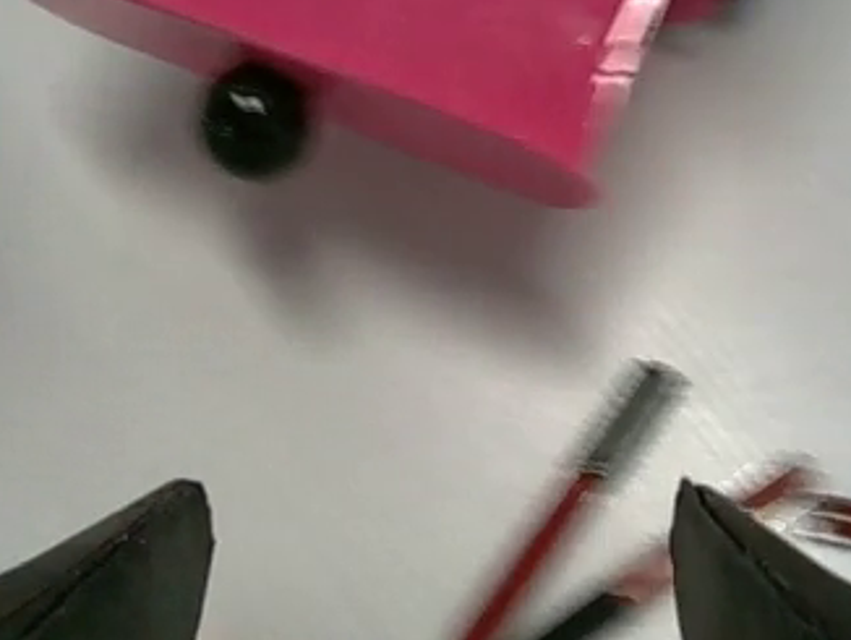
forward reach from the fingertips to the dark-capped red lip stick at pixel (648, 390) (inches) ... 4.4
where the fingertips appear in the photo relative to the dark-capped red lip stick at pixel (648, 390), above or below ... below
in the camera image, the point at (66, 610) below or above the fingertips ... below
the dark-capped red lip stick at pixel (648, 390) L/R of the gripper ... right
